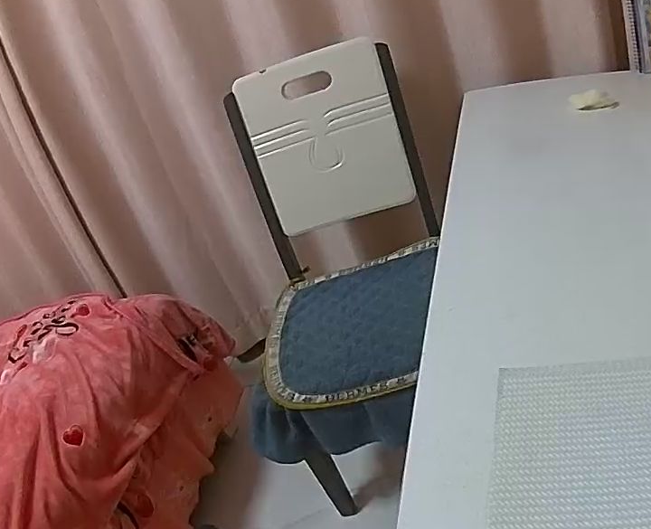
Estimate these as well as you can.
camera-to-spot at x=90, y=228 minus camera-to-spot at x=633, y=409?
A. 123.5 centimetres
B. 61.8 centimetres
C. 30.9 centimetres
A
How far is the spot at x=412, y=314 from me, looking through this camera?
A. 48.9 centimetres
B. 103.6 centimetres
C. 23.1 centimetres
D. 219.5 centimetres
B
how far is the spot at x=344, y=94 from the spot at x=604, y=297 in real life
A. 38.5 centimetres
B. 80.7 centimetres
B
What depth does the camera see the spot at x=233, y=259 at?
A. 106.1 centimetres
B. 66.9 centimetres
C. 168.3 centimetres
C
